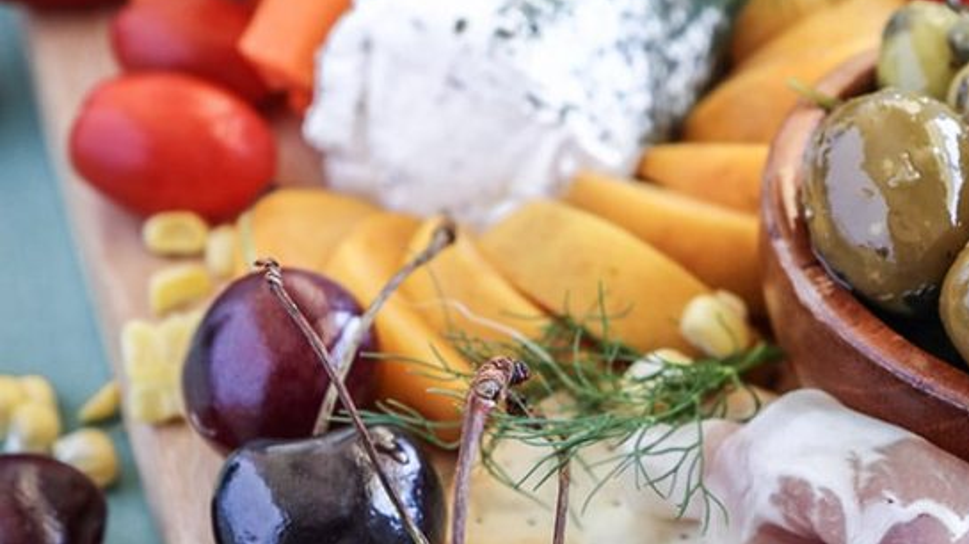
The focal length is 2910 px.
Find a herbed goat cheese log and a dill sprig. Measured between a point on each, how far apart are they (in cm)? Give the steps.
Herbed goat cheese log: pixel (555, 8), depth: about 38.9 cm
Dill sprig: pixel (598, 404), depth: about 35.5 cm
Difference in the image plane: about 5.3 cm
Depth difference = 38.9 - 35.5 = 3.4 cm
Total distance = sqrt(difference in the image plane^2 + depth difference^2) = sqrt(5.3^2 + 3.4^2) = 6.3 cm
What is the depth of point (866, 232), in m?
0.326
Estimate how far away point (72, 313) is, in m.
0.403
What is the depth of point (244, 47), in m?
0.418
